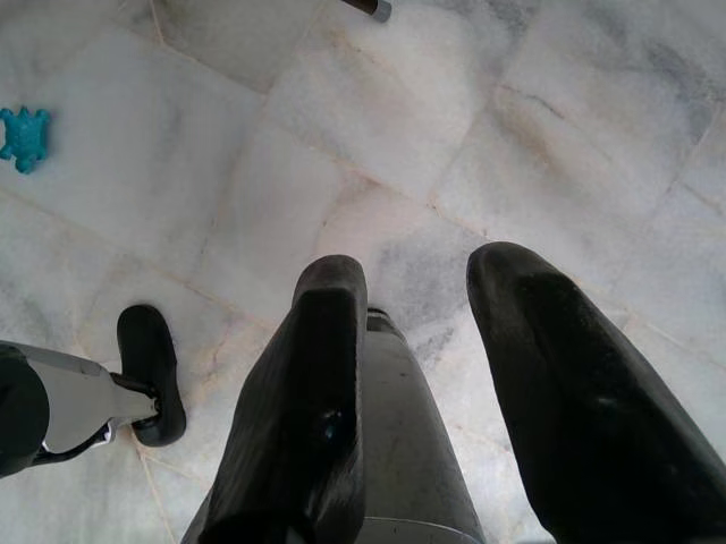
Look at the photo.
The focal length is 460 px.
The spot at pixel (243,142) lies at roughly 630 mm from the camera.
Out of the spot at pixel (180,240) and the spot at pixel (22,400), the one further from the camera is the spot at pixel (180,240).
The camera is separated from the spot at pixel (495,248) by 94 mm.
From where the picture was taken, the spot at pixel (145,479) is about 628 mm away.
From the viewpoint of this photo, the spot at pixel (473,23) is 631 mm away.
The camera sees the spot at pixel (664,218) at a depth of 623 mm.
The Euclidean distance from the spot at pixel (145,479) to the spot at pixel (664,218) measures 797 mm.
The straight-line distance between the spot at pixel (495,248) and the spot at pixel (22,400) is 379 mm.
